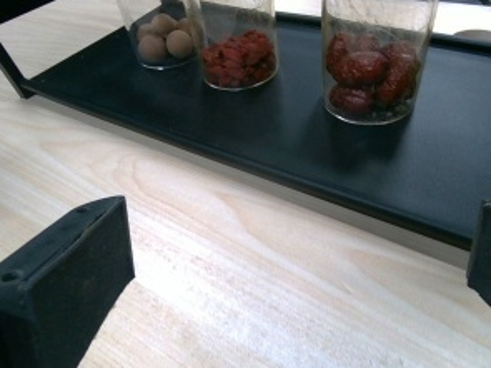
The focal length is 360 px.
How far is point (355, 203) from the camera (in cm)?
19.1
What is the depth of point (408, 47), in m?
0.204
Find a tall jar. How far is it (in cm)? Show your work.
Pixel: (378, 15)
Opposite edges: (323, 54), (425, 54)
Size in pixels = 425 - 323 = 102 px
Real size ≈ 5.9 cm
Depth = focal length · real size / size in pixels = 360 · 5.9 / 102 = 20.8 cm
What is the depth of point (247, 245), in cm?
19.3
